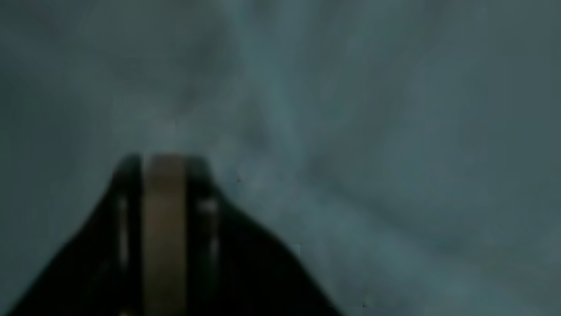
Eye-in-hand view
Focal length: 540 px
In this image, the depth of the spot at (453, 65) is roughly 23.9 centimeters.
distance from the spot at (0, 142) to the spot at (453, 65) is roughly 19.4 centimeters
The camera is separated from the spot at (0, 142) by 22.3 centimeters.
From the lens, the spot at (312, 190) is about 22.5 centimeters away.
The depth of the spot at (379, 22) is 24.3 centimeters.
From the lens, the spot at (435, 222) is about 22.4 centimeters away.
